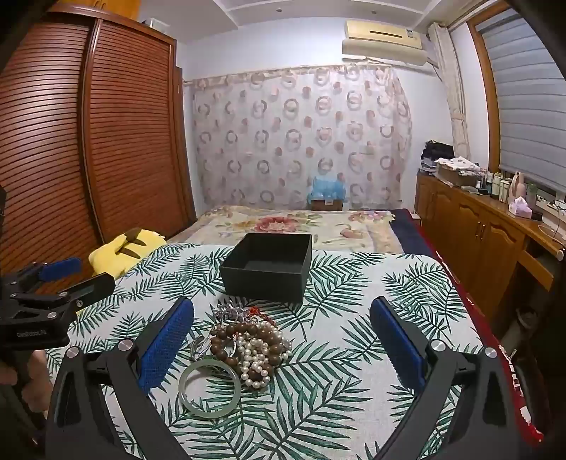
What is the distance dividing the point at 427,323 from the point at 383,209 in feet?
6.828

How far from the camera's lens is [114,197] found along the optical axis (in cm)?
81.0

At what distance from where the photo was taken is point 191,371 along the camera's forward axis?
19.7 centimetres

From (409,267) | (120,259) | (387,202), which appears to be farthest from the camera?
(387,202)

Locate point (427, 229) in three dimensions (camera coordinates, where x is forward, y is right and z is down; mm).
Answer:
(1744, 1390, -88)

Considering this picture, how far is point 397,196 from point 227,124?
1944 mm

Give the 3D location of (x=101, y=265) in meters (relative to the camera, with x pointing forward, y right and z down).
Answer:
(0.526, -0.588, 0.089)

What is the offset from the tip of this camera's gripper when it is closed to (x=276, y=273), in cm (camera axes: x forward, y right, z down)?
(17.2, -0.9, 1.2)

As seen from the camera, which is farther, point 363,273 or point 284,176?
point 284,176

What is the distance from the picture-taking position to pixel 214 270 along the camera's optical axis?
41.5cm

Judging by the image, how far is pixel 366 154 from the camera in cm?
193.7

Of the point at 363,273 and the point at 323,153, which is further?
the point at 323,153

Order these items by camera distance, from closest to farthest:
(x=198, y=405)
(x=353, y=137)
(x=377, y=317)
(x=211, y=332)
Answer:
(x=377, y=317) → (x=198, y=405) → (x=211, y=332) → (x=353, y=137)

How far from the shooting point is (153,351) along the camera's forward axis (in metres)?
0.067

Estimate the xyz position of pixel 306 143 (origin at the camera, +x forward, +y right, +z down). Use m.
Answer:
(2.021, 0.240, -0.948)

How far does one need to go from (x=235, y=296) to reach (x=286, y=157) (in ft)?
6.536

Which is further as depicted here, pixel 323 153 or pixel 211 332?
pixel 323 153

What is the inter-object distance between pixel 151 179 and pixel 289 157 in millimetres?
1405

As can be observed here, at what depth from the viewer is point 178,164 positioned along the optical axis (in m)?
1.332

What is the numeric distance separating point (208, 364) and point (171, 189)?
1334 millimetres

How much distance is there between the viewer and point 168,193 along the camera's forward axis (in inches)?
49.37

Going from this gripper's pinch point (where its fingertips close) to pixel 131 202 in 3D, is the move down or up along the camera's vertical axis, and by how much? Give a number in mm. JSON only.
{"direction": "up", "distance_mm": 226}

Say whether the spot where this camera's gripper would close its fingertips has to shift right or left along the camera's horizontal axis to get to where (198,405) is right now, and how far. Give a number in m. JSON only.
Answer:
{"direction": "left", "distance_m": 0.092}

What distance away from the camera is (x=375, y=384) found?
18.2 centimetres

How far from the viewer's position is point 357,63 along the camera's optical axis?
1.542 metres

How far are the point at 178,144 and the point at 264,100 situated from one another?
109.7 cm

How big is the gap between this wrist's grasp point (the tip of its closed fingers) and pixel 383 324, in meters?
0.061
